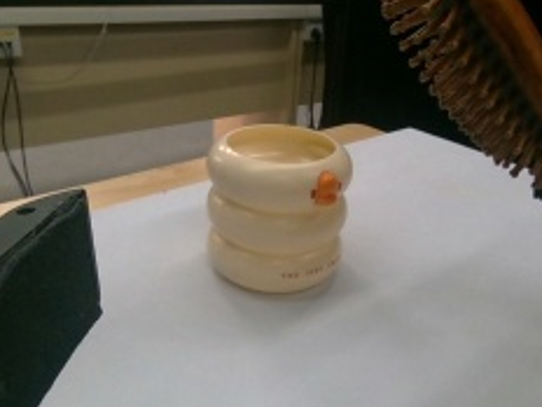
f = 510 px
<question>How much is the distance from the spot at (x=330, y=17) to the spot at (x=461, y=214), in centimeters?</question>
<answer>About 121.1 centimeters apart.</answer>
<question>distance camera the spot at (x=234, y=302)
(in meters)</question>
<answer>That's 0.359 meters.</answer>
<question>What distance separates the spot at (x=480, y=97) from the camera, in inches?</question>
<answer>Roughly 7.7 inches from the viewpoint.</answer>
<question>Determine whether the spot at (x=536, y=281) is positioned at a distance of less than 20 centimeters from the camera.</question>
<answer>no</answer>
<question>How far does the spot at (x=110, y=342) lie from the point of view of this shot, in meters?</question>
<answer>The depth is 0.320 meters.</answer>
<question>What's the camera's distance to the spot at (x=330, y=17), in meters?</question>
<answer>About 1.555 meters from the camera.</answer>
